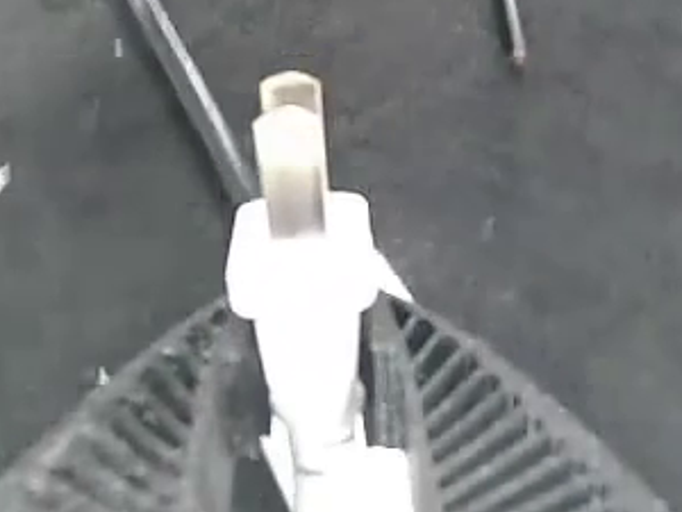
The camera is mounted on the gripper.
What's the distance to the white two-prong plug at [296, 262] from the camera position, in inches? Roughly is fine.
5 in
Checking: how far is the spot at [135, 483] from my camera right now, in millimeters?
96 mm
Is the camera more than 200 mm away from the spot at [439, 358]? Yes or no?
no
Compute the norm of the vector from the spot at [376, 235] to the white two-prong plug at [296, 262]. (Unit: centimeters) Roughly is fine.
6 cm
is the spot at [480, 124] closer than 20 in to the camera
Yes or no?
yes
